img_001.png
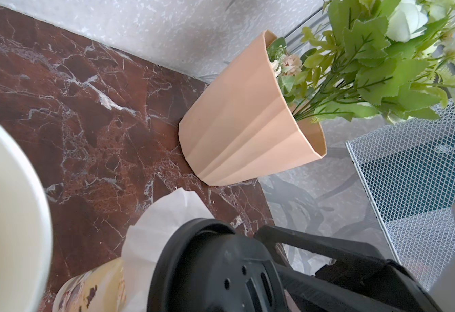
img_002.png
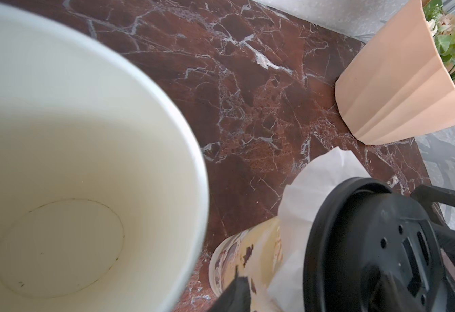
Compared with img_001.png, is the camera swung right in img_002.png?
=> no
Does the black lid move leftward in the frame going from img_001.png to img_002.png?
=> no
